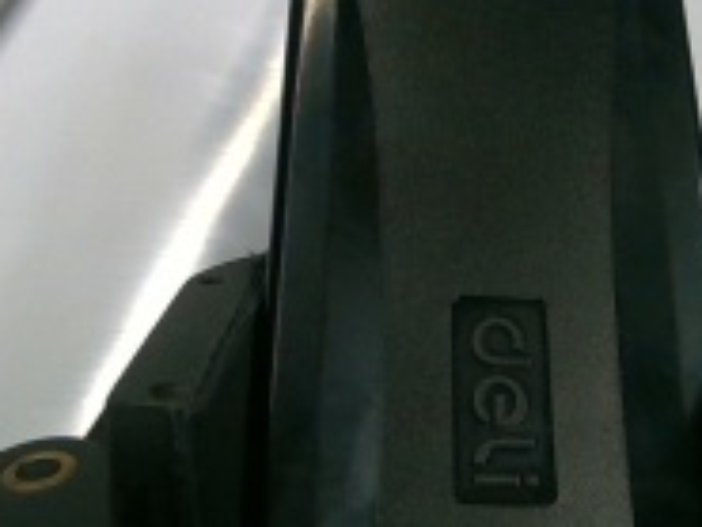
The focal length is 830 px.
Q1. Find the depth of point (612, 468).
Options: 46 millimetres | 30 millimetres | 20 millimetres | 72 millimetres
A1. 72 millimetres

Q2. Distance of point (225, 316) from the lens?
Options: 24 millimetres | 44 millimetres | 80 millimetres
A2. 80 millimetres

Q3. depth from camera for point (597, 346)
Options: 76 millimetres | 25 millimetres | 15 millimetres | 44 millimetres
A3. 76 millimetres

